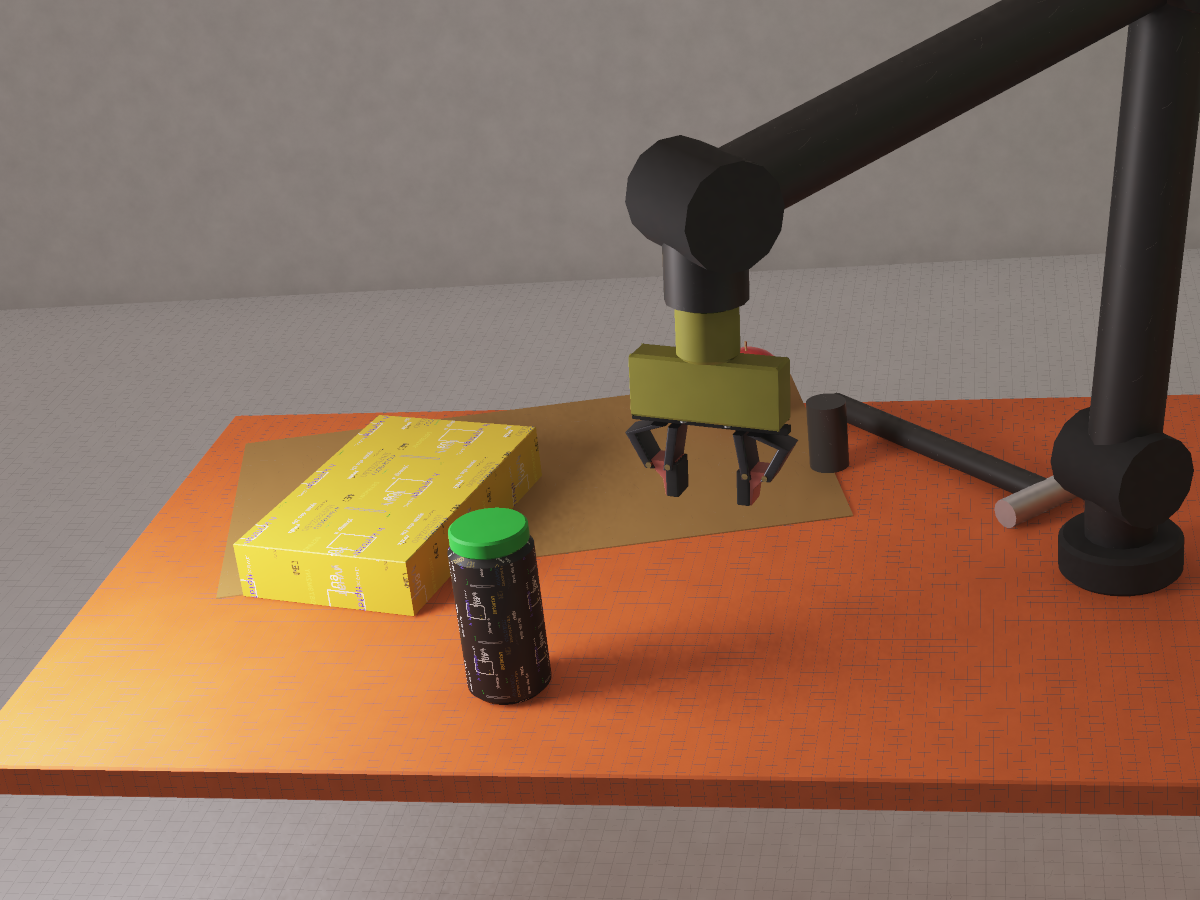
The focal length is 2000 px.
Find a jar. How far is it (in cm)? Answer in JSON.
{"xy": [499, 606], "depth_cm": 156.5}
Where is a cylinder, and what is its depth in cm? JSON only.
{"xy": [827, 433], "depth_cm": 191.0}
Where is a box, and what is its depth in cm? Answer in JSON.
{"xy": [385, 514], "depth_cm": 182.1}
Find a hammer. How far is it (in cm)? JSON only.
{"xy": [968, 461], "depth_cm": 187.9}
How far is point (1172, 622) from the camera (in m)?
1.62
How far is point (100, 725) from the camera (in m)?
1.65
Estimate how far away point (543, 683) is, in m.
1.61
